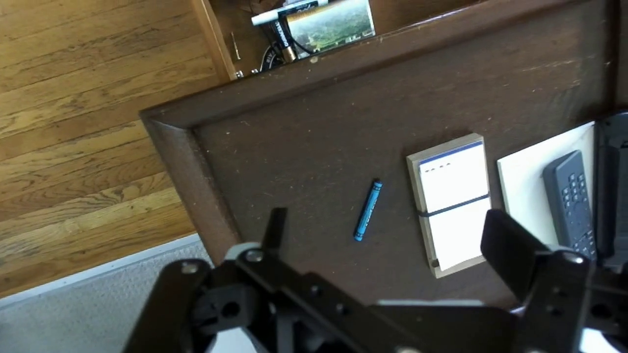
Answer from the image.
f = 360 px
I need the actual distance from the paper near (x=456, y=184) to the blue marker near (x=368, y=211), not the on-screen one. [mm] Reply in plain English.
distance from the paper near (x=456, y=184) to the blue marker near (x=368, y=211) is roughly 100 millimetres
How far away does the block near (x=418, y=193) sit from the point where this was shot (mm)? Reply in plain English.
The block near (x=418, y=193) is at a depth of 395 millimetres.
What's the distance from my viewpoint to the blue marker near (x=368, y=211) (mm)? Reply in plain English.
The distance from the camera to the blue marker near (x=368, y=211) is 406 millimetres.
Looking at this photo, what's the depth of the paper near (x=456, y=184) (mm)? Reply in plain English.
In this image, the depth of the paper near (x=456, y=184) is roughly 392 millimetres.
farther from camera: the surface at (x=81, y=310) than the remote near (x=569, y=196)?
Yes.
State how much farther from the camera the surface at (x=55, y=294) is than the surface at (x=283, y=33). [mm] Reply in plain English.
The offset in depth of the surface at (x=55, y=294) relative to the surface at (x=283, y=33) is 718 millimetres.
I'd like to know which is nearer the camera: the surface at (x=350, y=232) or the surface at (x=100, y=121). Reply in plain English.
Checking the surface at (x=350, y=232) against the surface at (x=100, y=121), the one with less depth is the surface at (x=350, y=232).
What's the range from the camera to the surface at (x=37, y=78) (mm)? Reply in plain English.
The camera depth at the surface at (x=37, y=78) is 913 millimetres.
